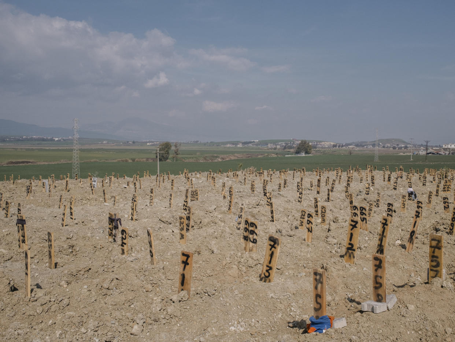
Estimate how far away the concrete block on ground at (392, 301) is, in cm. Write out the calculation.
Opposite edges: (390, 294), (390, 309)
Actual size ≈ 29.3 cm
Size in pixels = 309 - 294 = 15 px
Focal length ≈ 360 px
Depth = focal length · actual size / size in pixels = 360 · 29.3 / 15 = 703.2 cm
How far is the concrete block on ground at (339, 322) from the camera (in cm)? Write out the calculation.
Opposite edges: (332, 323), (346, 323)
Actual size ≈ 24.2 cm
Size in pixels = 346 - 332 = 14 px
Depth = focal length · actual size / size in pixels = 360 · 24.2 / 14 = 622.3 cm
